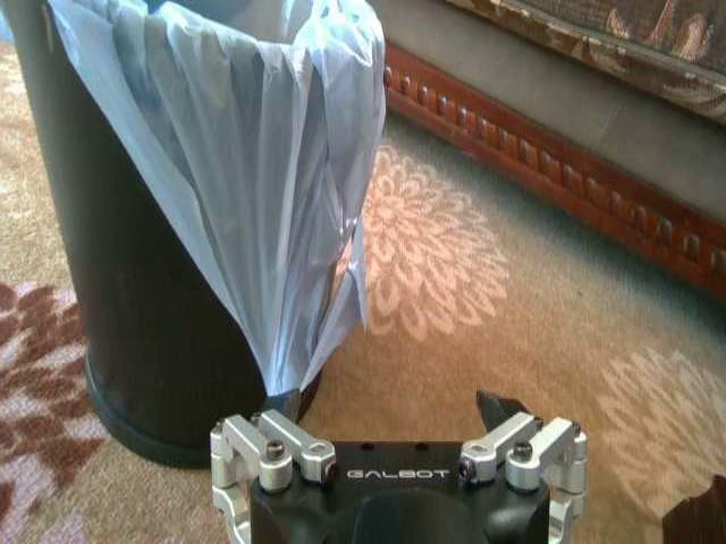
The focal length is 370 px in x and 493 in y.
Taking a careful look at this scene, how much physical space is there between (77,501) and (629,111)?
2.500 feet

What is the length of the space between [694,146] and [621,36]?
19.8 cm

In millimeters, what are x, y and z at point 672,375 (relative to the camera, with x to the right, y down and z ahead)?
(472, 114, 563)

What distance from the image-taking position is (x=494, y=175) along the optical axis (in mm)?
871

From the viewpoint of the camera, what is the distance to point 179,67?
0.166m

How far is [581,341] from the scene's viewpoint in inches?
21.98

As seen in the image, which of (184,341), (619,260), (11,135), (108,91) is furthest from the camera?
(619,260)

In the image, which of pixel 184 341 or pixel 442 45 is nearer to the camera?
pixel 184 341

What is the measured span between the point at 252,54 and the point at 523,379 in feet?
1.443

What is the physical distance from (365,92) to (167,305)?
163mm

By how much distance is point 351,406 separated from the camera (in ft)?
1.287

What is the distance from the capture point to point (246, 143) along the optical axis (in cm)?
18.5

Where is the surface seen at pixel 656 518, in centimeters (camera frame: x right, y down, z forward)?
(31.4, 19.7, 39.6)

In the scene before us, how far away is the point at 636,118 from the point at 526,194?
288 mm

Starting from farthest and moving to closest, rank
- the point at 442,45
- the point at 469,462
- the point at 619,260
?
the point at 619,260 → the point at 442,45 → the point at 469,462

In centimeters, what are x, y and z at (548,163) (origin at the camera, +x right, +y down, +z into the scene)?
(31.4, -14.7, 63.2)

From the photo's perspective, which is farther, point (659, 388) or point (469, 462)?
point (659, 388)

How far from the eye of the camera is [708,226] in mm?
564

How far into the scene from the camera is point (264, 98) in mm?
180

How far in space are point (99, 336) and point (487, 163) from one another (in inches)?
24.43

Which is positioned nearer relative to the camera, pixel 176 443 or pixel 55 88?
pixel 55 88

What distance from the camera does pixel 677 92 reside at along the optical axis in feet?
1.561

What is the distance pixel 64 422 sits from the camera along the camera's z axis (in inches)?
12.08
